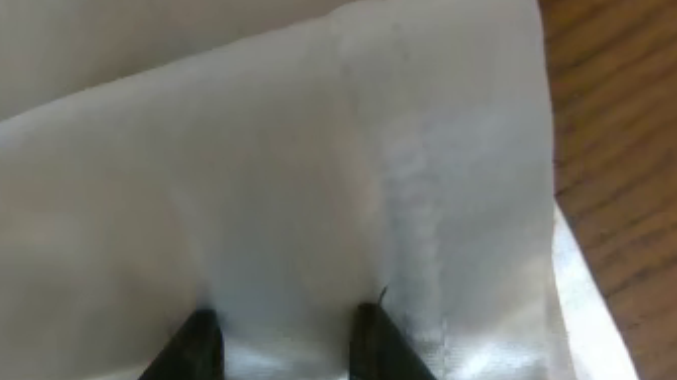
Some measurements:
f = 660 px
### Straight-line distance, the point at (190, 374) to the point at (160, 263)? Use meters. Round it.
0.02 meters or so.

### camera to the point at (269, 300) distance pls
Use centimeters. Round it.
That's 9 centimeters.

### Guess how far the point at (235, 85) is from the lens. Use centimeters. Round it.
8 centimeters.

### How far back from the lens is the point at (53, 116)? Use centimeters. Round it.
Around 8 centimeters.

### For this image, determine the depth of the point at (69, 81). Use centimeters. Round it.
It's roughly 8 centimeters from the lens.

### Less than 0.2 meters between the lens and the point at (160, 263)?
yes

